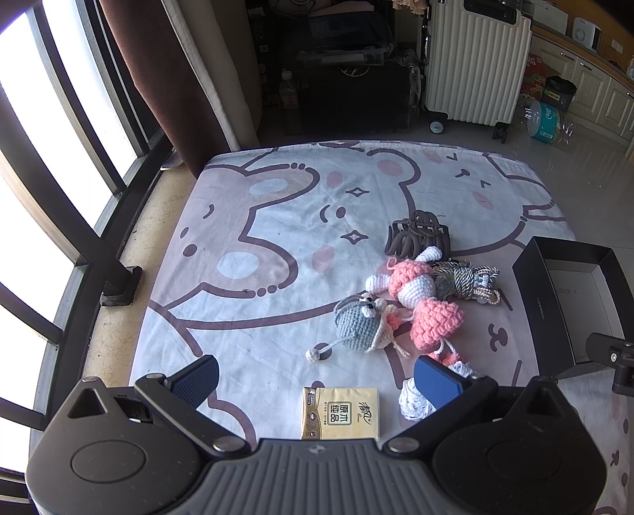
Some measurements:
distance camera point (568, 270)
Round it.

34 cm.

From this vantage point, how far off is point (342, 49)? Round it.

68 cm.

Please compute the straight-line distance between point (568, 270) and point (320, 367). Round it.

42 cm.

